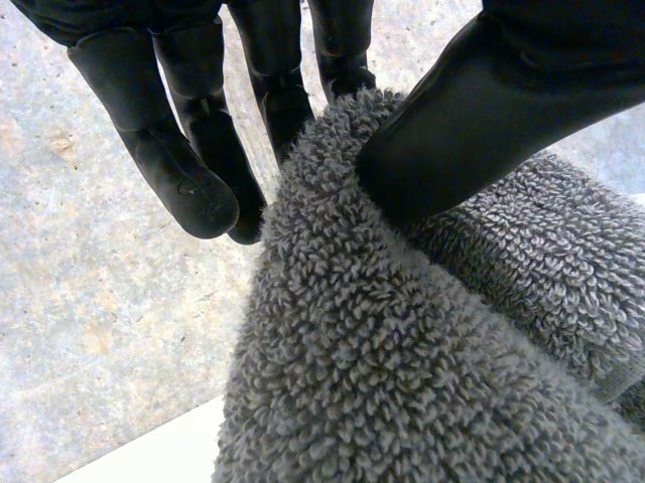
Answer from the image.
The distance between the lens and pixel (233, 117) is 60.7 centimeters.
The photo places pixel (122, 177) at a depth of 55.1 centimeters.
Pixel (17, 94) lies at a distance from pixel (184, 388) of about 45.6 centimeters.
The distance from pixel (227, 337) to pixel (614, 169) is 90.9 centimeters.
